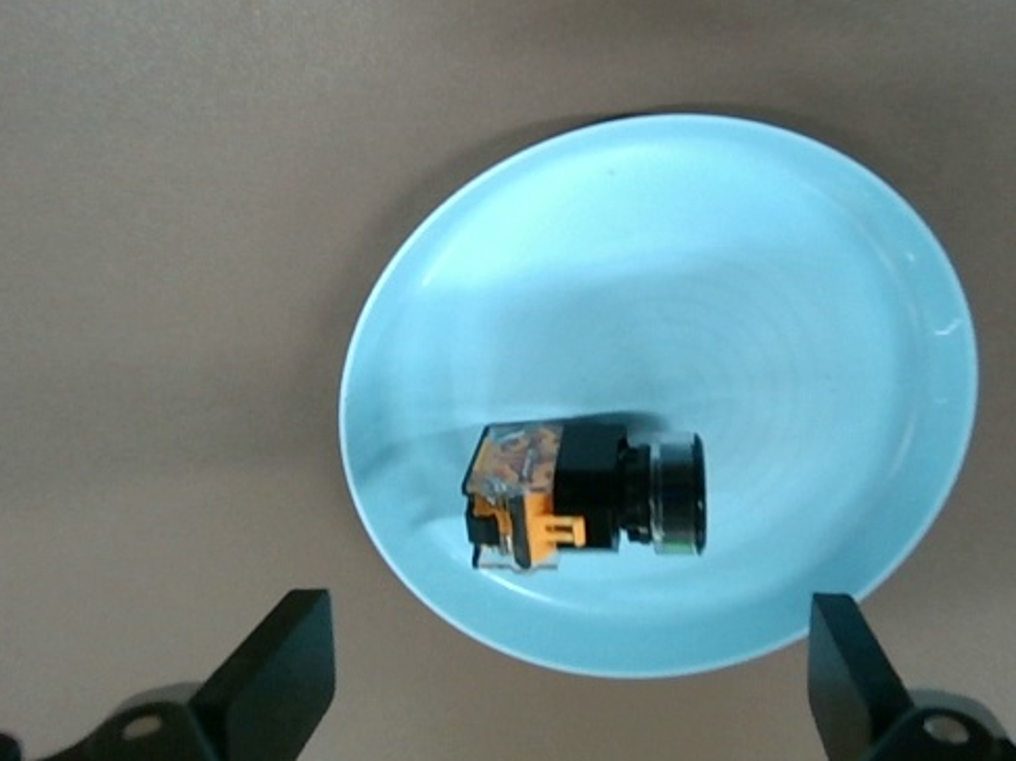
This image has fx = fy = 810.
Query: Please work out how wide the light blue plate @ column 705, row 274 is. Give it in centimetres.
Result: 18.4
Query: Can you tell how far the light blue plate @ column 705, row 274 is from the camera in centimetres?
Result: 23.7
